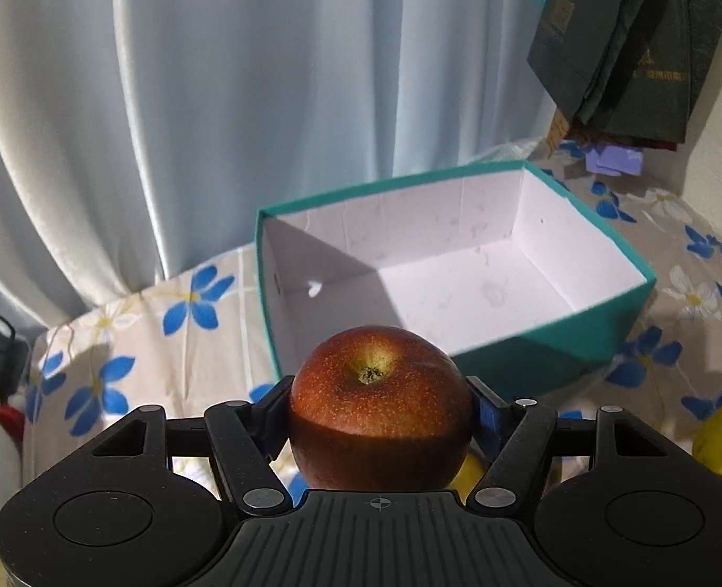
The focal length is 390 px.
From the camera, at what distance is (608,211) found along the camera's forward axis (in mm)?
467

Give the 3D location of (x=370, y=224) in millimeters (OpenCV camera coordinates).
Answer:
(9, -69, 390)

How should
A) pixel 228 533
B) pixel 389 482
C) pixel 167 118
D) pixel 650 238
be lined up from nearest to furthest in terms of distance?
pixel 228 533
pixel 389 482
pixel 167 118
pixel 650 238

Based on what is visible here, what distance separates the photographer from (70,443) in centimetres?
29.4

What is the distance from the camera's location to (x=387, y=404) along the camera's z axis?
10.1cm

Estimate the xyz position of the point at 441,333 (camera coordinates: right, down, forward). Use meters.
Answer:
(0.075, 0.038, 0.361)

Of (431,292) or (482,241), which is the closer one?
(431,292)

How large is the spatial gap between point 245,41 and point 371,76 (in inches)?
6.61

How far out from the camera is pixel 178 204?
0.406 meters

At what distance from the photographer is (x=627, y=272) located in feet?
0.897

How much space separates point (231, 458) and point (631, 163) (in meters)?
0.557

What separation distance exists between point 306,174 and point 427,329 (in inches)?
10.48

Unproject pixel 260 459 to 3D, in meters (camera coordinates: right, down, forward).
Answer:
(-0.021, 0.034, 0.075)

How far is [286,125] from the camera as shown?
43.6 centimetres

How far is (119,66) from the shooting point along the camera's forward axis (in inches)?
10.63

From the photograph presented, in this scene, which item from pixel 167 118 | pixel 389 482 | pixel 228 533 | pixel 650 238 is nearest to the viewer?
pixel 228 533

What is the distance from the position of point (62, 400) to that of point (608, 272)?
0.570 meters

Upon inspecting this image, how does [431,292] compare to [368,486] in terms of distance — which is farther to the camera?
[431,292]

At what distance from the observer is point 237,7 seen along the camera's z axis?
30.8cm

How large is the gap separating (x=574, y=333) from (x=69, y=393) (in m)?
0.487

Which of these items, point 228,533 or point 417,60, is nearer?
point 228,533

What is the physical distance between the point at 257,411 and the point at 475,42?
21.33 inches

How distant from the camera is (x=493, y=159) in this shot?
60.0 cm
